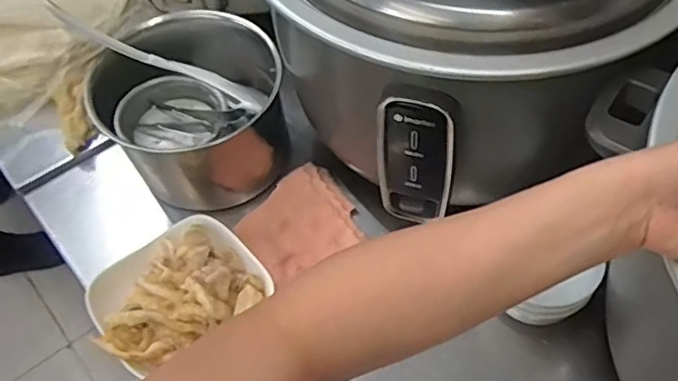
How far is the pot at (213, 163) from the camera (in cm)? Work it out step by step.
Edge pixels: (86, 110), (284, 111)
Physical size ≈ 22.4 cm
Size in the image = √((284 - 86)² + (111 - 110)²) = 198 px
Focal length ≈ 590 px
Depth = focal length · physical size / size in the image = 590 · 22.4 / 198 = 66.7 cm
